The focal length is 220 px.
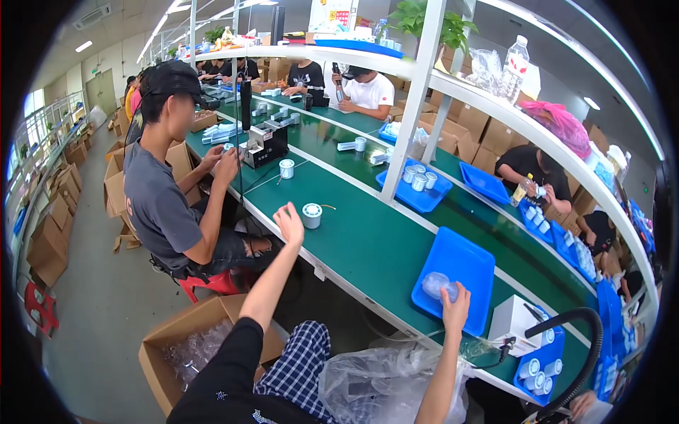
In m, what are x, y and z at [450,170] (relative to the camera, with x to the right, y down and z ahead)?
(0.629, -0.258, 1.091)

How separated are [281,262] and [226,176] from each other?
388 millimetres

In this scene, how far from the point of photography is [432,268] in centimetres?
58.1

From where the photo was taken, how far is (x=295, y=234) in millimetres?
541

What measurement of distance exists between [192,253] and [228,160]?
12.95 inches

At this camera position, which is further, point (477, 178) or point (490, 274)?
point (477, 178)

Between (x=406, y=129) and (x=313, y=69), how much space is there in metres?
1.799

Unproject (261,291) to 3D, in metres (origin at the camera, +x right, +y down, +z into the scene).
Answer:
(-0.154, 0.149, 0.393)

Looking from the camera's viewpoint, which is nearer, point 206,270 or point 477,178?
point 206,270

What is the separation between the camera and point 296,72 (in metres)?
1.924

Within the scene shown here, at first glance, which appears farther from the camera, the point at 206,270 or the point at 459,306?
the point at 206,270

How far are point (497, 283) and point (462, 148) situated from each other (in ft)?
3.487

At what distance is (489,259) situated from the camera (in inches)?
24.60

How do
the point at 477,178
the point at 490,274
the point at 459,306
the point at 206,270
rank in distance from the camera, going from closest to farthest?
the point at 459,306
the point at 490,274
the point at 206,270
the point at 477,178

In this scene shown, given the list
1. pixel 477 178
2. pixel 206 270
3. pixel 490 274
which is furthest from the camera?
pixel 477 178

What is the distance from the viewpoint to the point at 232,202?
4.438 feet

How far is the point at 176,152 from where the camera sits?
2.496 feet

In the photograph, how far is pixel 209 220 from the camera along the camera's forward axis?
0.601 meters

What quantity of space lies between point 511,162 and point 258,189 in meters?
1.525

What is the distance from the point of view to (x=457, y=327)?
1.372 feet

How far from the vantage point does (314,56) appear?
69.6cm

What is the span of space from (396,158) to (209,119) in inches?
47.77

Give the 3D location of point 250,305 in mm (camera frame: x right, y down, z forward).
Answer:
(-168, 170, 363)
